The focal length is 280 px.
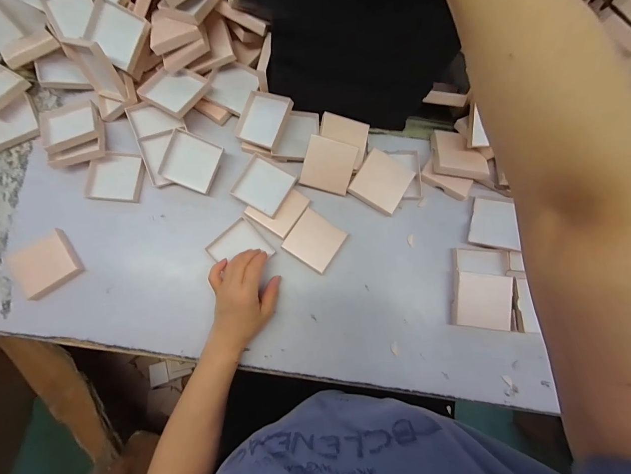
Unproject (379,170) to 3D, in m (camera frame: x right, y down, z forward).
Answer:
(0.099, -0.102, 0.437)

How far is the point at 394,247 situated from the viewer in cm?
44.4

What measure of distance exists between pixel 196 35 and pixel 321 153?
23.4 centimetres

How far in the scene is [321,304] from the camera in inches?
16.55

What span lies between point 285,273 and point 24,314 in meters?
0.37

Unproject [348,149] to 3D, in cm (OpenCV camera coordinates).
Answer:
(5.0, -13.0, 42.3)

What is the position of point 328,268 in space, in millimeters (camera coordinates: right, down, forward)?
(20, 47, 425)

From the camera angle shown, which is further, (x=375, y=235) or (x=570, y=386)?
(x=375, y=235)

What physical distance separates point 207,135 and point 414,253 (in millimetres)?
381

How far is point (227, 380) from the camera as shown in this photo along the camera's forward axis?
1.182 feet

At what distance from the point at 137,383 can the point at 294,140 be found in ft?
3.47

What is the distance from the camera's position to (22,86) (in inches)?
17.51

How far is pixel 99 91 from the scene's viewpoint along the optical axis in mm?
448

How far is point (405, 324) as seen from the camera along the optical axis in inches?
16.68

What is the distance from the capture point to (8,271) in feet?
1.34

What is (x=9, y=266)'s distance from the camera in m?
0.41

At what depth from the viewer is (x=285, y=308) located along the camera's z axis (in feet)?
1.36

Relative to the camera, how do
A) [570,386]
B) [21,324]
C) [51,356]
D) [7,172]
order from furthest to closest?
[51,356] > [7,172] > [21,324] > [570,386]

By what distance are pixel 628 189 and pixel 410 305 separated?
31.6 centimetres

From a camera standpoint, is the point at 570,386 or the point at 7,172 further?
the point at 7,172

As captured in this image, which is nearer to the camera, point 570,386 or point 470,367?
point 570,386

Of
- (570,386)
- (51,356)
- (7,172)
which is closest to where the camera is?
(570,386)

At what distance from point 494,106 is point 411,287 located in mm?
299
